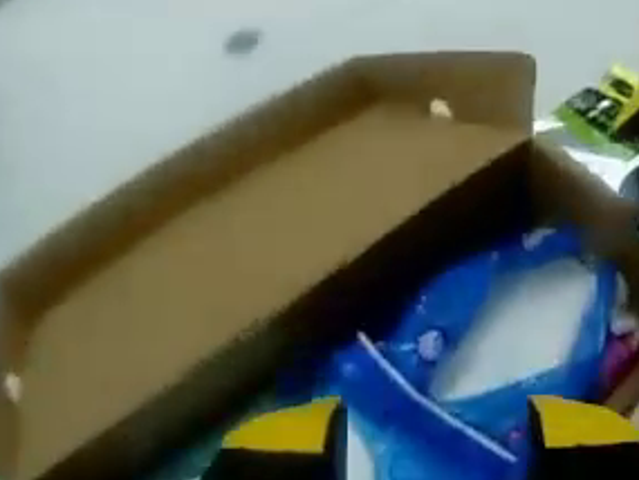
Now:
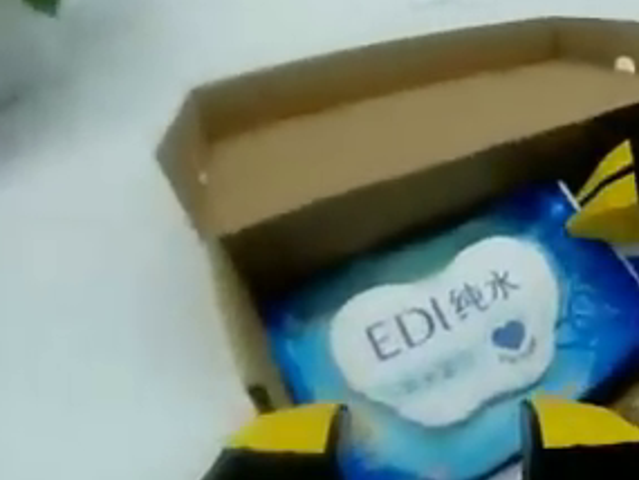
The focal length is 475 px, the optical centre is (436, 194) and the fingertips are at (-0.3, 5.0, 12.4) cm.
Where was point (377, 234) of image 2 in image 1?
[185, 418]
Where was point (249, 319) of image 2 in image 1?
out of view
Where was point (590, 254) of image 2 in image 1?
[404, 412]
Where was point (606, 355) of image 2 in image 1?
out of view
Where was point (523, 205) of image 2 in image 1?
[314, 368]
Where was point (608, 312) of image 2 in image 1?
[440, 471]
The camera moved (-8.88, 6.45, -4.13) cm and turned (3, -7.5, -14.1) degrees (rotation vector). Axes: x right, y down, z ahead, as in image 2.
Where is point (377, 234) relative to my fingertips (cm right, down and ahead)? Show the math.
In image 1: (185, 418)
Lens distortion: too large to triangulate
Estimated depth ≈ 21.3 cm
Right of the camera = (x - centre x) · depth / focal length = (377 - 436) · 21.3 / 475 = -2.6 cm
Down from the camera = (y - centre y) · depth / focal length = (234 - 194) · 21.3 / 475 = 1.8 cm
From the fingertips = (right, down, depth) - fingertips = (-2.6, 1.8, 21.3) - (-0.3, 5.0, 12.4) = (-2.3, -3.2, 8.9) cm
Between the fingers? no
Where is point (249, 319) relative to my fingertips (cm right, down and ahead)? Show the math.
In image 1: out of view, so can't triangulate
Estimated depth ≈ 17.1 cm
Right of the camera ≈ -7.3 cm
Down from the camera ≈ 4.9 cm
From the fingertips = (right, down, depth) - fingertips = (-7.3, 4.9, 17.1) - (-0.3, 5.0, 12.4) = (-7.0, -0.1, 4.7) cm
Between the fingers? no
